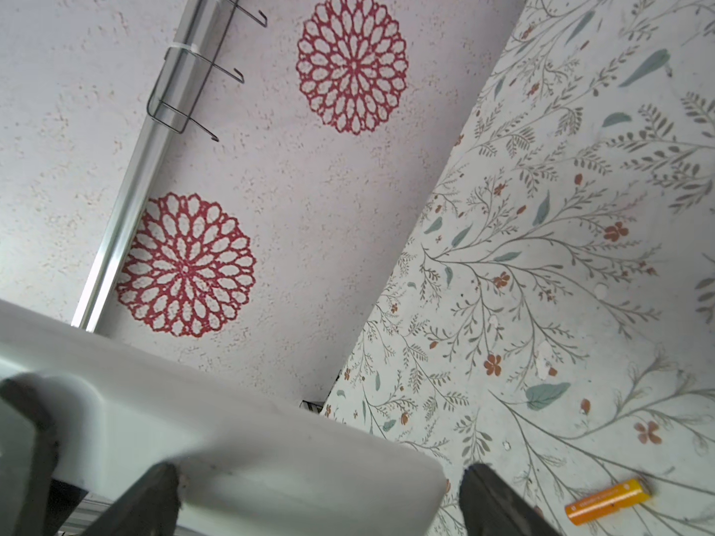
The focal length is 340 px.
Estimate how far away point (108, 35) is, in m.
0.414
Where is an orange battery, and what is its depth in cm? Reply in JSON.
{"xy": [627, 494], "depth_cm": 17.6}
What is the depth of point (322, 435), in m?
0.094
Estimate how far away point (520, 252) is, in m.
0.306
